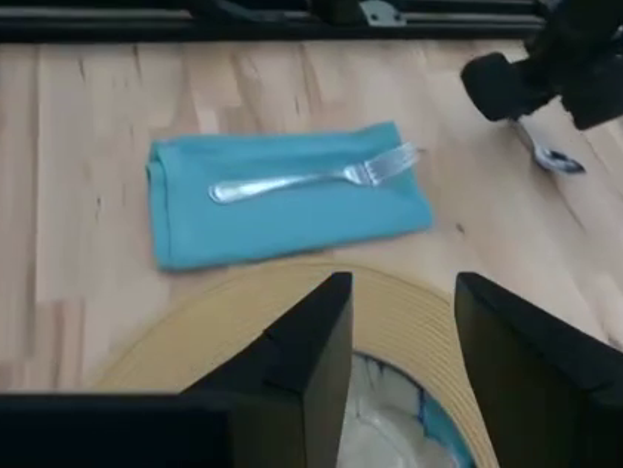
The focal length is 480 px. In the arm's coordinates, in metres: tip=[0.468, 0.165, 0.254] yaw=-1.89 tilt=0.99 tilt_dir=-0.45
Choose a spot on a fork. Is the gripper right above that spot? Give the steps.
Fork: pixel (312, 176)
Going straight down, the gripper lands at: (299, 458)
Gap right in the picture ≈ -0.007 m (measured parallel to the ground, though from here the point appears right of the landing spot)
Gap up in the picture ≈ 0.228 m
Picture right, in the arm's axes = (cos(yaw), sin(yaw)) = (cos(-1.89), sin(-1.89)) = (-0.314, -0.949)
Picture up, in the arm's axes = (-sin(yaw), cos(yaw)) = (0.949, -0.314)
Move = gap right × picture right + gap up × picture up = -0.007 × (-0.314, -0.949) + 0.228 × (0.949, -0.314) = (0.219, -0.065) m
New position = tip + move = (0.468, 0.165) + (0.219, -0.065) = (0.687, 0.100) m
Length of the move = √(0.219² + (-0.065)²) = 0.228 m
Lined up (within 0.02 m)? 0.228 ≥ 0.02, so no
